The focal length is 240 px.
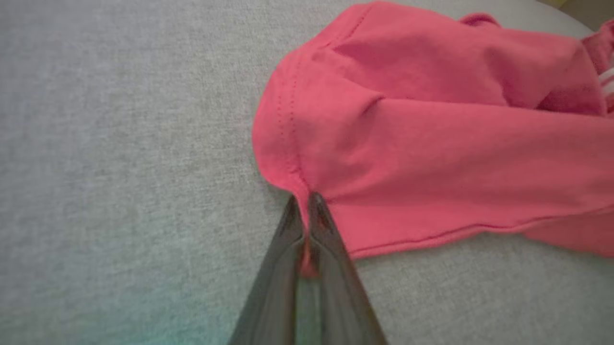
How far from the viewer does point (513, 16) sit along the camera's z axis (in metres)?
0.220

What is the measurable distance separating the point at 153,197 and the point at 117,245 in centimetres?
1.8

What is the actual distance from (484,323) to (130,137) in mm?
156

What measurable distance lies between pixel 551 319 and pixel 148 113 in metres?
0.195

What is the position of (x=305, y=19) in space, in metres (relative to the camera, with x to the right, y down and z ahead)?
(-0.001, -0.097, 0.137)

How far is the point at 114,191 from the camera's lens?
0.250 ft

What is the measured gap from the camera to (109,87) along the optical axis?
0.295 ft

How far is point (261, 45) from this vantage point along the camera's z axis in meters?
0.118

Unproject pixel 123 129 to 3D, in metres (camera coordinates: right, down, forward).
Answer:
(-0.067, -0.020, 0.085)

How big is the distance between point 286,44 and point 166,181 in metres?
0.093

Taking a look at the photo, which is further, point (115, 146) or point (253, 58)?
point (253, 58)

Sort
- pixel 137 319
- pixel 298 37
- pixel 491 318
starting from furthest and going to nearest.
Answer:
1. pixel 298 37
2. pixel 491 318
3. pixel 137 319

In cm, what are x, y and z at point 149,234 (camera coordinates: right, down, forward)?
(-5.0, 1.6, 7.4)

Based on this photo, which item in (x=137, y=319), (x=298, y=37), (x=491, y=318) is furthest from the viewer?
(x=298, y=37)

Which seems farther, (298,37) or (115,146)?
(298,37)

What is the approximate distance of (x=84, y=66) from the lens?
9.1 cm

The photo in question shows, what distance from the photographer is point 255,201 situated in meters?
0.086

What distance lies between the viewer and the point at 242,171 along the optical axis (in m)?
0.089

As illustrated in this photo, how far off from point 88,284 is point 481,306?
14.2 centimetres

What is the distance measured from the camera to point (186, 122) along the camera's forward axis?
0.091m

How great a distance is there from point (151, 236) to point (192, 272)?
1.8 centimetres

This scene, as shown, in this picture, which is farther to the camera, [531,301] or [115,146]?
[531,301]

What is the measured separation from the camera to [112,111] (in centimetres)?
8.6
